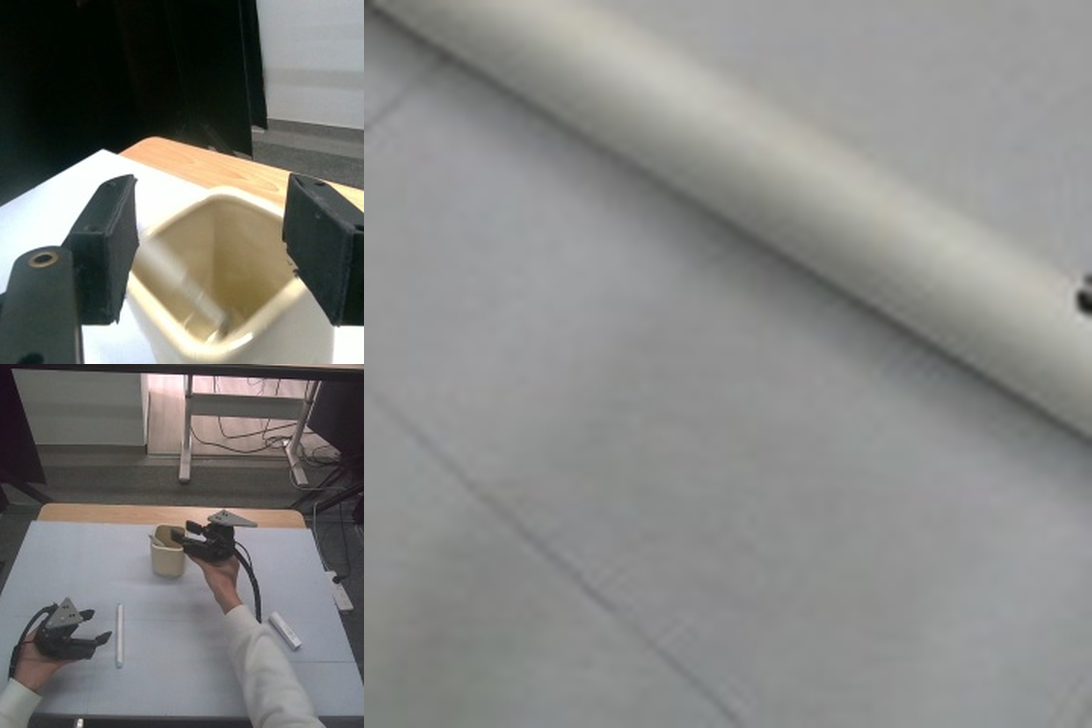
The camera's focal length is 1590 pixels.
Camera distance of the point at (1015, 724)? (in cm) -> about 14.7 cm
camera to the point at (905, 615) distance pls
(in cm) -> about 15.1 cm
Find the depth of the point at (1081, 360). (in cm) -> about 15.3 cm
What distance separates the pen @ (688, 119) from the camera? (in cm) -> about 16.0 cm
How far away from the viewer does the point at (767, 724) sit? (in cm) -> about 14.5 cm
How far does the camera sit from the point at (483, 39)? (in cm) -> about 16.4 cm
